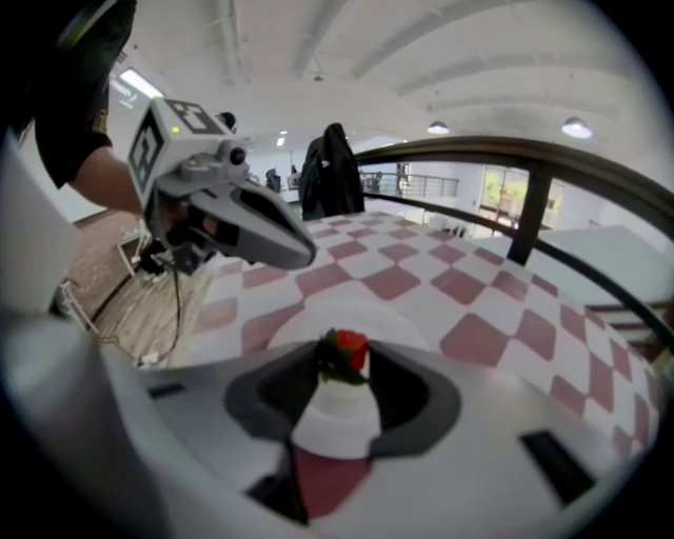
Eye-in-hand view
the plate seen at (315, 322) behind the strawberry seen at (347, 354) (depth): 7.3 centimetres
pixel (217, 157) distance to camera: 10.3 centimetres
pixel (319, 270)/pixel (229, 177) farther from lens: pixel (319, 270)
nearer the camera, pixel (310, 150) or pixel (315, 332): pixel (315, 332)
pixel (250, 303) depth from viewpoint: 20.8 centimetres
